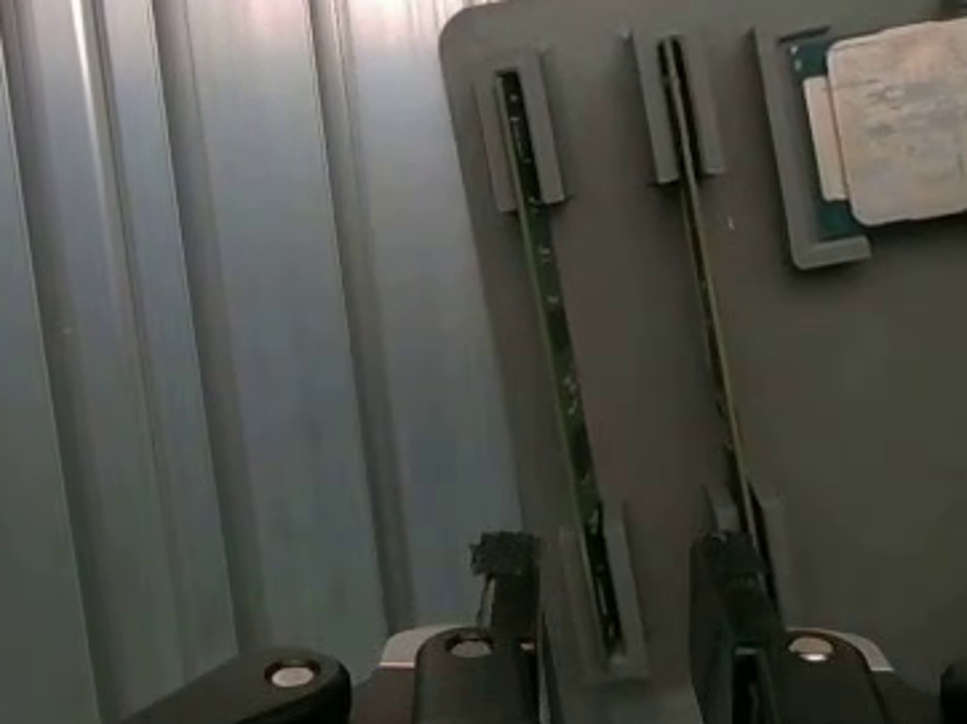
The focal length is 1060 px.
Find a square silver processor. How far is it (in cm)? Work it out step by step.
Location: (920, 108)
Edge pixels: (904, 28), (937, 215)
Span in the image = √((937 − 904)² + (215 − 28)²) = 190 px
True span ≈ 4.3 cm
Distance = focal length × true span / span in the image = 1060 × 4.3 / 190 = 24.0 cm
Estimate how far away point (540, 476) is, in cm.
26.2
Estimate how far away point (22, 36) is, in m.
0.27
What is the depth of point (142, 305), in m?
0.27
